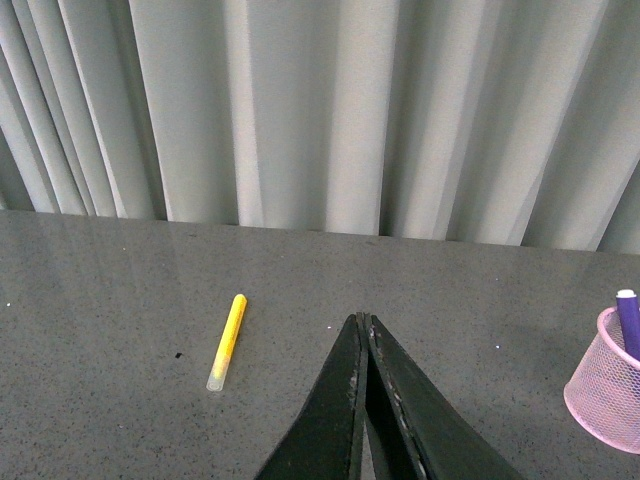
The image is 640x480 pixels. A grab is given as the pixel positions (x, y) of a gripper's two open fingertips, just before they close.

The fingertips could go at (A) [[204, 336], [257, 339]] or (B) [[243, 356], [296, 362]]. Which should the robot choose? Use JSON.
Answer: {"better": "A", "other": "misses"}

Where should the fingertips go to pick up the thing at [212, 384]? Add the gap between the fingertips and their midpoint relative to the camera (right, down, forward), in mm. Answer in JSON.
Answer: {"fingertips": [[214, 339], [246, 341]], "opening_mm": 35, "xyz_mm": [-98, 104, 437]}

